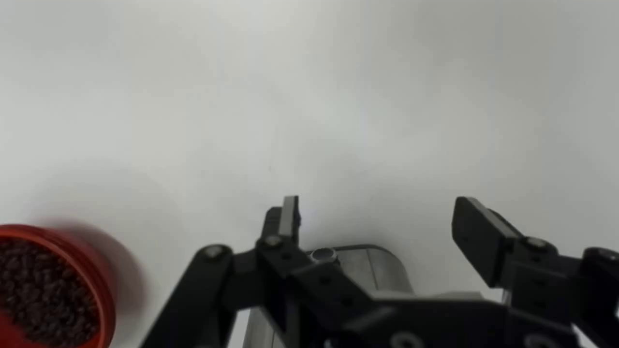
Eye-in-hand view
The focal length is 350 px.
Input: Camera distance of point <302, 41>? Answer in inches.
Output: About 12.4 in from the camera.
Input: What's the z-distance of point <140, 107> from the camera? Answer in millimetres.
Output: It's about 338 mm away.
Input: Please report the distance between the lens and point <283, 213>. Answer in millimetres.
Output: Roughly 145 mm.
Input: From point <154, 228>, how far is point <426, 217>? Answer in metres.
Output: Best guess: 0.278 m.
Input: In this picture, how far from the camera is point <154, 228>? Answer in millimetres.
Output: 371 mm, roughly.
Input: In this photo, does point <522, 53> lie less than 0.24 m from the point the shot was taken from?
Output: no
